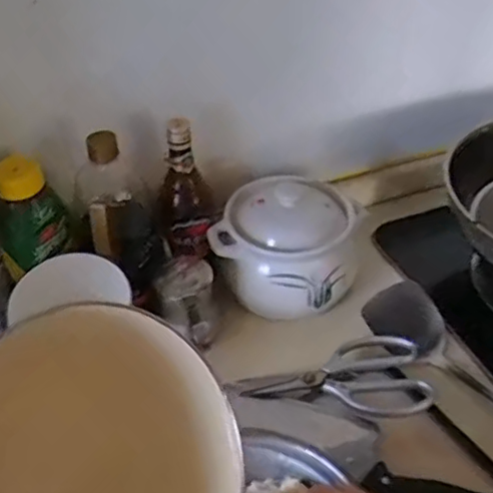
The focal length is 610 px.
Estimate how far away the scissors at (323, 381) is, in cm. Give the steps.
Edge pixels: (237, 392), (434, 392)
True size across the line of sight ≈ 22.0 cm
Apparent size = 434 - 237 = 197 px
Distance = focal length × true size / apparent size = 610 × 22.0 / 197 = 68.1 cm
